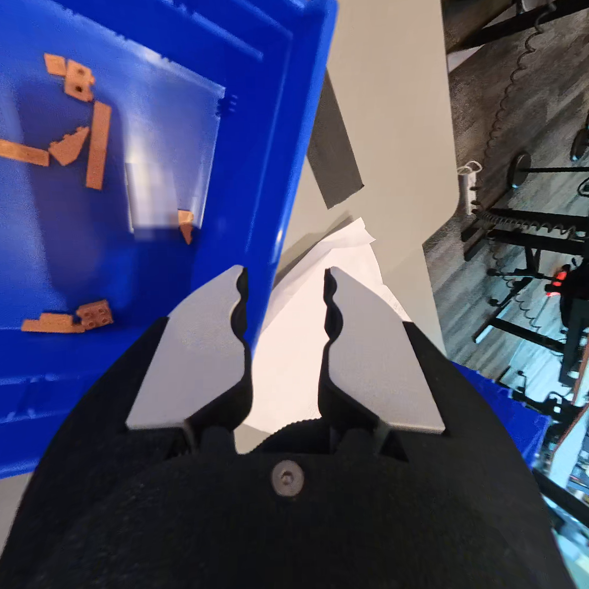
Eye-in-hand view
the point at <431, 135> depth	30.0 centimetres
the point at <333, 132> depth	23.9 centimetres
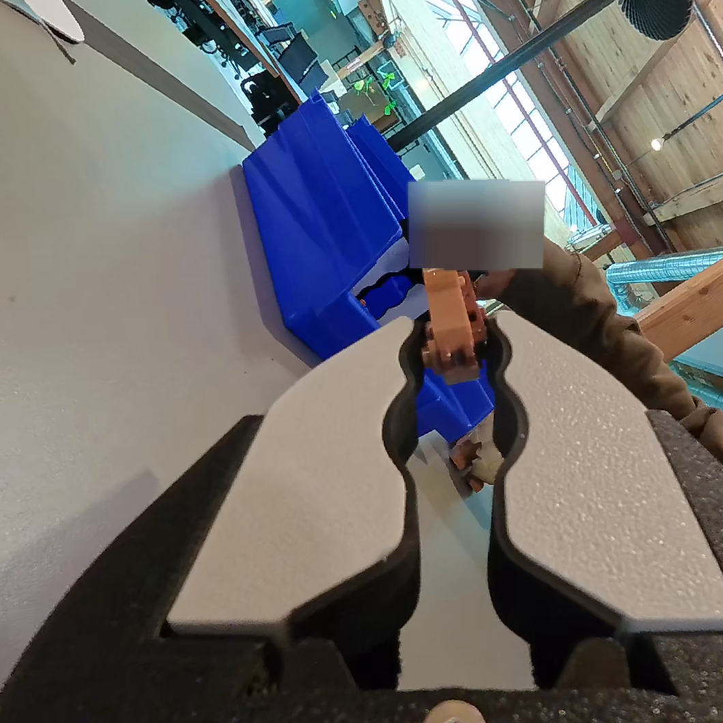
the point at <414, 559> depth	7.3 centimetres
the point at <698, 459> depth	7.7 centimetres
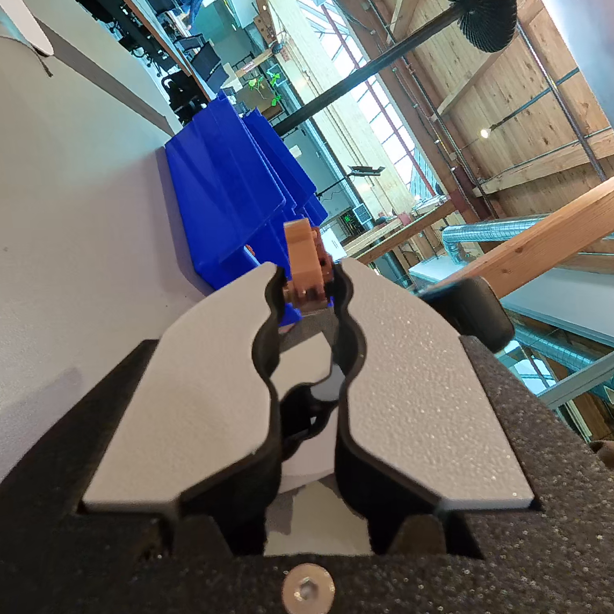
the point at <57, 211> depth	23.2 centimetres
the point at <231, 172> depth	43.1 centimetres
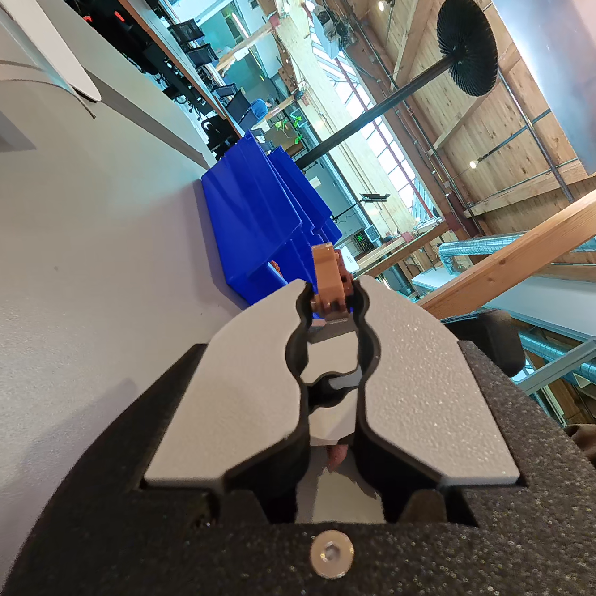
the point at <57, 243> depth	19.9 centimetres
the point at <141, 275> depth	25.1 centimetres
